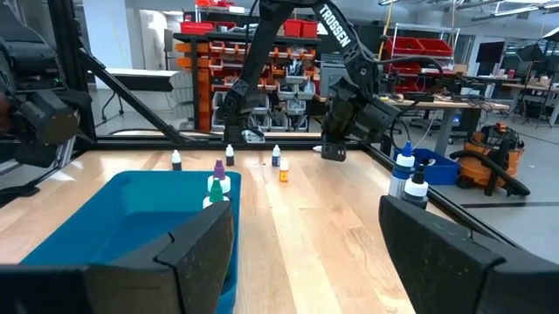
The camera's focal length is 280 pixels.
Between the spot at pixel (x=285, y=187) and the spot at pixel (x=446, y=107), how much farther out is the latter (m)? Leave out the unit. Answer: 2.038
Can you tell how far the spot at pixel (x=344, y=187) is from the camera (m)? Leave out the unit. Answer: 0.576
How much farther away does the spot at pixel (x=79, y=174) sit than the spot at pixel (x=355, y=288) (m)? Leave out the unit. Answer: 0.242
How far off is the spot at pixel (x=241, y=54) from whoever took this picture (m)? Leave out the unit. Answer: 2.235
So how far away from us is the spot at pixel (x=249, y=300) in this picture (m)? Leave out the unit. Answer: 0.295
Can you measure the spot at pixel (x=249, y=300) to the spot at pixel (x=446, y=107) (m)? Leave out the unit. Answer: 2.854
